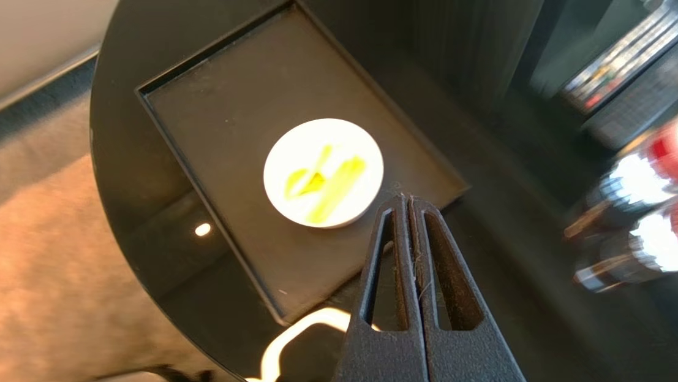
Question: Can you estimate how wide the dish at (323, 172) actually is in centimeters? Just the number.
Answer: 13.0

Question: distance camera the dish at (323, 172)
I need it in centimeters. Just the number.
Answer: 45.5

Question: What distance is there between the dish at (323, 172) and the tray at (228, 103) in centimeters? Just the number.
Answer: 16.5

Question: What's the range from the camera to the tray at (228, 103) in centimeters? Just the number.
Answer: 49.9

